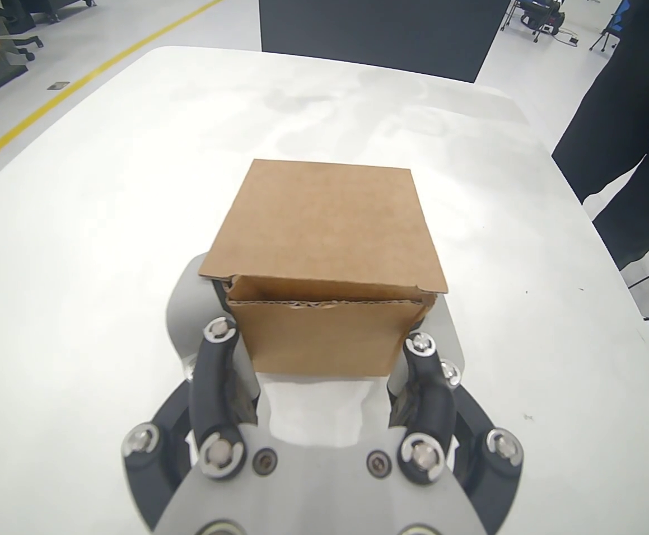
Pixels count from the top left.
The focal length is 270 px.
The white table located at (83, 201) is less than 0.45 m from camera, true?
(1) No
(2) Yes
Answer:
(2)
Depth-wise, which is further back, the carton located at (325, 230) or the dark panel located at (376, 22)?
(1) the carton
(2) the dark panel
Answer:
(2)
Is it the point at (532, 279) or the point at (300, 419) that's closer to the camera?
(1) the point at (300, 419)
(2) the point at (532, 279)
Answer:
(1)
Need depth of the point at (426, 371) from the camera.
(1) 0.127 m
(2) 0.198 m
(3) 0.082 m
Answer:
(3)
